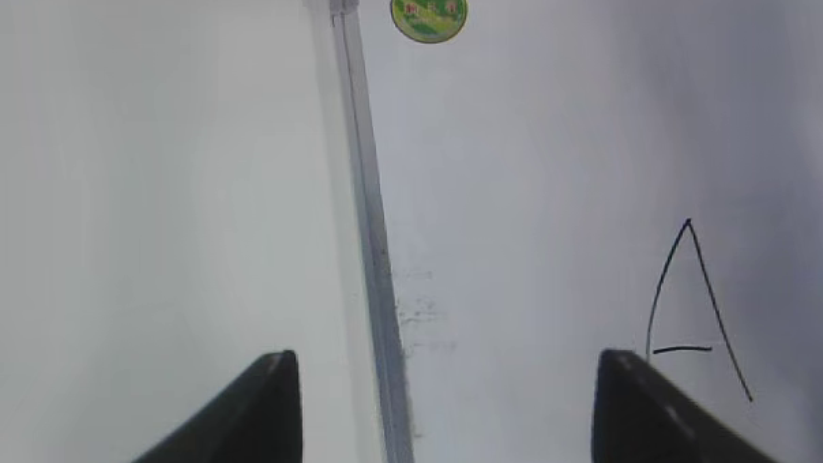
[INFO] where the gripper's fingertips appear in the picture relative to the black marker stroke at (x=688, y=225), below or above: below
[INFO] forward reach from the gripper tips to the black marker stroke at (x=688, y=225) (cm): 32.7
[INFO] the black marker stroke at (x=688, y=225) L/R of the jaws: right
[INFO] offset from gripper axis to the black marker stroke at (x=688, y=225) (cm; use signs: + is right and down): 16.8, 9.4
